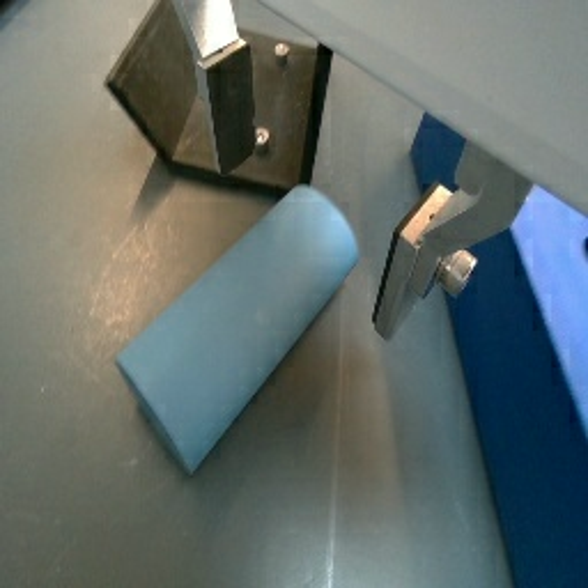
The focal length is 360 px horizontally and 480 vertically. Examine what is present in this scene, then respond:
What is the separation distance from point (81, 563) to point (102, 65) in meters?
0.223

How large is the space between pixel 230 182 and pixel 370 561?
5.97 inches

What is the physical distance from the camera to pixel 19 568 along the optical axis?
11.4 cm

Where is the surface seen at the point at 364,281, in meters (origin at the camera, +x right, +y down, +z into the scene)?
(0.039, -0.005, 0.183)

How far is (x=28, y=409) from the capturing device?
0.445 feet

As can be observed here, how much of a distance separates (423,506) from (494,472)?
31 mm

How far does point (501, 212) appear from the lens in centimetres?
8.8

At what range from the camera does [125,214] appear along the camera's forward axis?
7.20 inches

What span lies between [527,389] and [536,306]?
0.023 meters

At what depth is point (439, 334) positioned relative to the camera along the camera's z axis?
0.174 metres

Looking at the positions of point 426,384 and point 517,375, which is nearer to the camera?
point 517,375

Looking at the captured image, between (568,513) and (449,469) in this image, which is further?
(449,469)

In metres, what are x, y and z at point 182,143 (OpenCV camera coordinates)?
(-0.059, -0.064, 0.201)

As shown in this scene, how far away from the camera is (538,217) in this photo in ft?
0.471

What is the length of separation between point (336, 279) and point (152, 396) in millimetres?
84

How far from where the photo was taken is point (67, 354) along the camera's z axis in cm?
14.7

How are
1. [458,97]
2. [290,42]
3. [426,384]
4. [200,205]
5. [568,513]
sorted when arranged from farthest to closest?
1. [290,42]
2. [200,205]
3. [426,384]
4. [568,513]
5. [458,97]

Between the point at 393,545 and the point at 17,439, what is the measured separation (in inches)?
5.57

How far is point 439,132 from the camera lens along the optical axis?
0.651 feet

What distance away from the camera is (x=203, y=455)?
0.406 ft

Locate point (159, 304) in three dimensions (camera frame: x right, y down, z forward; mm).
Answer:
(-58, 4, 162)

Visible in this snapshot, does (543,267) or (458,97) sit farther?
(543,267)

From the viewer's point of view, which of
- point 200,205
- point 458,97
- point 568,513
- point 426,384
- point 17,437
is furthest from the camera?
point 200,205
